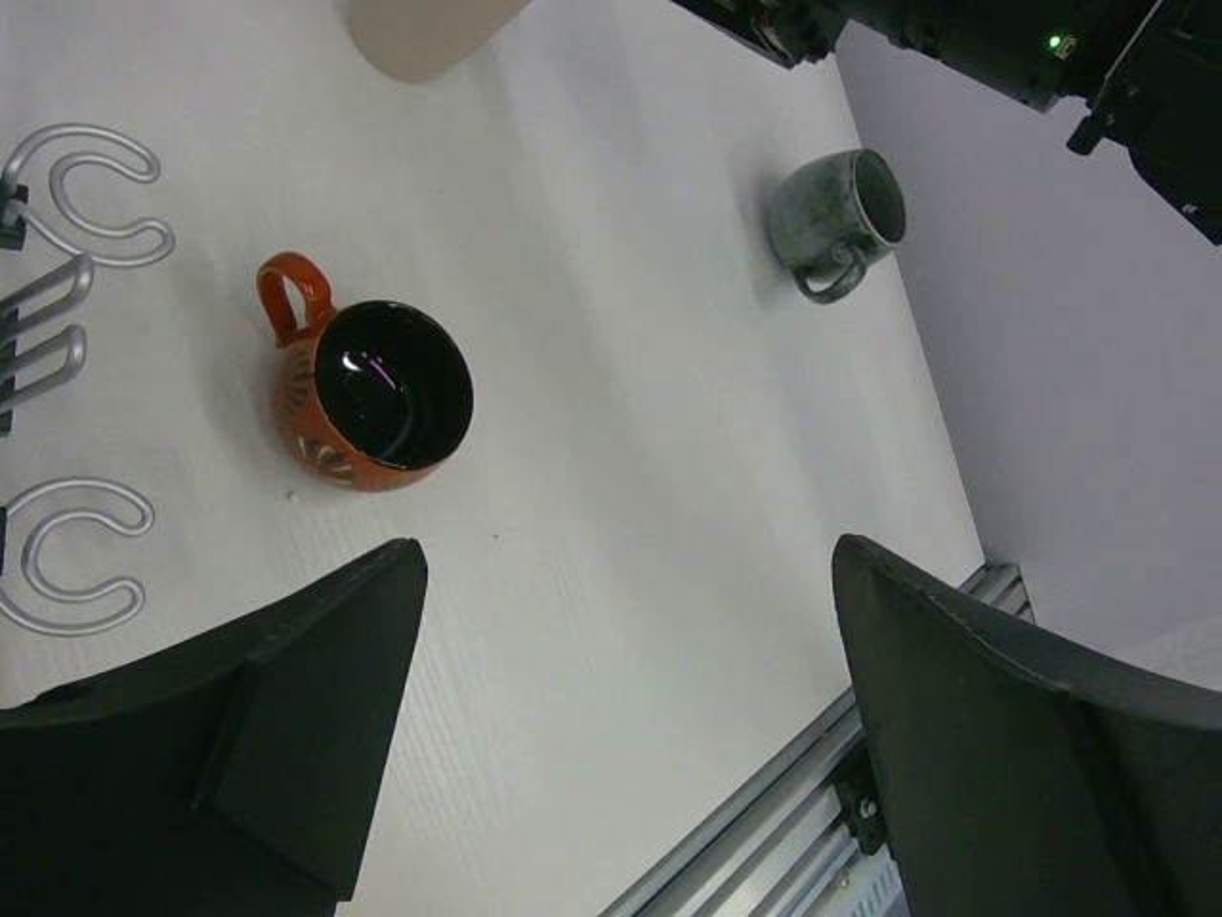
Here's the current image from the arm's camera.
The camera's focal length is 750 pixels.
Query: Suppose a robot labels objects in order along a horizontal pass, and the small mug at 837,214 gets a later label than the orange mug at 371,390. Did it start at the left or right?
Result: Left.
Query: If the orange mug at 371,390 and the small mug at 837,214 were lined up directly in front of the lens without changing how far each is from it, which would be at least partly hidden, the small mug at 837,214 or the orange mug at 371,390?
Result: The small mug.
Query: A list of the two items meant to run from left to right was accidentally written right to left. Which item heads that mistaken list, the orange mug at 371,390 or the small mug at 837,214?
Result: The small mug.
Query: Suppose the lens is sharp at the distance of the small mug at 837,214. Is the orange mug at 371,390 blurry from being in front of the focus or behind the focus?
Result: In front of the focus.
